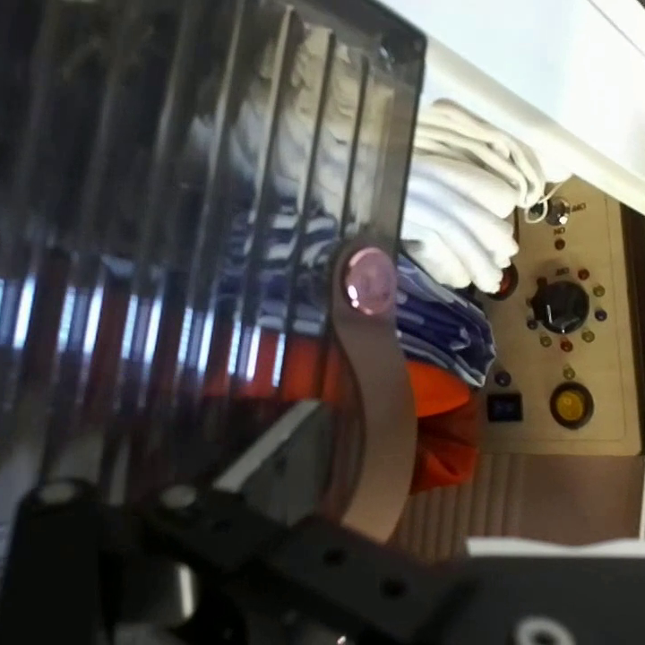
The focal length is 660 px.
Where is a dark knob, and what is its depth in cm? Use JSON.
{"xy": [562, 296], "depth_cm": 34.4}
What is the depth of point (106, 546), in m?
0.09
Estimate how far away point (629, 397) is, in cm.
31.7
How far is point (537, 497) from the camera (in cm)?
37.8
